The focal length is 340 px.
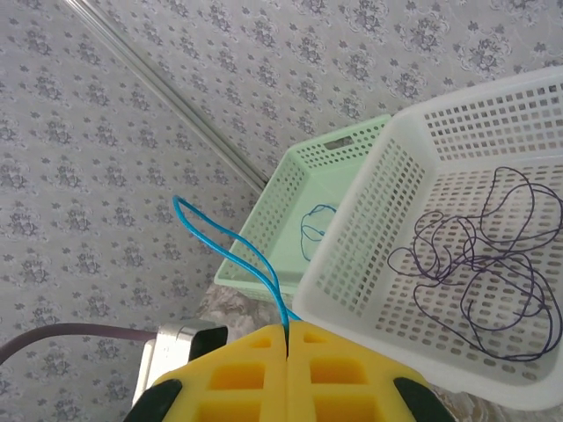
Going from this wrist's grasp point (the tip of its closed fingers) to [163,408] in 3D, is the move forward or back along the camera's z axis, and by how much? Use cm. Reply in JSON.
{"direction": "back", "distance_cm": 3.7}

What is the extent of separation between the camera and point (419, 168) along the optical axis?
0.515m

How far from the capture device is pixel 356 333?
12.43 inches

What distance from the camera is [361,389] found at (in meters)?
0.061

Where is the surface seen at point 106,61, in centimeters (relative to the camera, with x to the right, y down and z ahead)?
(-37.9, -32.1, 72.9)

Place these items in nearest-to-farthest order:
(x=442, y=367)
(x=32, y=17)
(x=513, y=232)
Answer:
(x=442, y=367) → (x=513, y=232) → (x=32, y=17)

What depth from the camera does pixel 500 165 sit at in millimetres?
451

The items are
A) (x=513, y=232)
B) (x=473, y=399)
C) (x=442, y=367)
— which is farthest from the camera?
(x=513, y=232)

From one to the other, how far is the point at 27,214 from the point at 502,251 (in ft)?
2.439

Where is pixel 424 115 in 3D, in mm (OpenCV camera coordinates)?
(201, -136, 485)

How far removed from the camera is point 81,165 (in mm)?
679

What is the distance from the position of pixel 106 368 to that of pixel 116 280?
172 millimetres

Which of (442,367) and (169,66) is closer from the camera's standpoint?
(442,367)

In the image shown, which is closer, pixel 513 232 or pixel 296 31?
pixel 513 232

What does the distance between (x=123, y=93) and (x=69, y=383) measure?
591 mm

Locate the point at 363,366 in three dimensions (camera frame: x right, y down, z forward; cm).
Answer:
(1.6, 3.1, 6.9)

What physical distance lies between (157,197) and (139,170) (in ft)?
0.226

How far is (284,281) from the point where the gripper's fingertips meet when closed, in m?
0.514

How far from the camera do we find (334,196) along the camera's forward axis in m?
0.663

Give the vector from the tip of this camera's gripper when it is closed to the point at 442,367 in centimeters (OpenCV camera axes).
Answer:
(11.6, 8.0, 15.8)

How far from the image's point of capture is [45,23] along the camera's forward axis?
66.2cm

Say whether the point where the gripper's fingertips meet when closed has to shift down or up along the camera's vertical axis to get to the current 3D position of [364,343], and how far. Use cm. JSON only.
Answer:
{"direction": "down", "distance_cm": 8.2}

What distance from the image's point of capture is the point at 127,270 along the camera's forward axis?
28.26 inches

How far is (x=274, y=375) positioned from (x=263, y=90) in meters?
0.693

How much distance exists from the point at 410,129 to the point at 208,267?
566 millimetres

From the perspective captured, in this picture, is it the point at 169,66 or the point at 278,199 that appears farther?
the point at 169,66

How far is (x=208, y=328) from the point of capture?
0.652 ft
